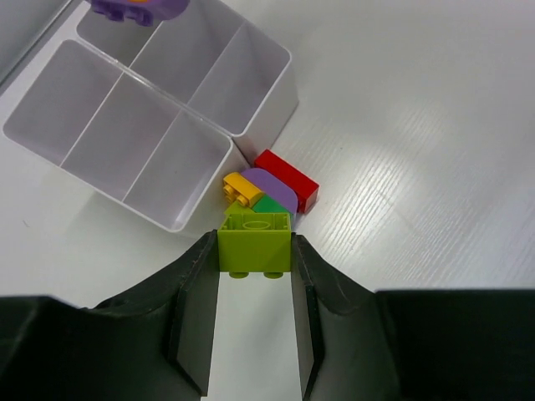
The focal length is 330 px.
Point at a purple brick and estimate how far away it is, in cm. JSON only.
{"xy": [264, 180], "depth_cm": 30.0}
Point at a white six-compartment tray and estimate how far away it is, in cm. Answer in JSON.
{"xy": [142, 110], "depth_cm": 30.2}
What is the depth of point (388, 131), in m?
0.325
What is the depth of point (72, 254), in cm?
36.6
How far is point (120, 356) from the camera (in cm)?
5.3
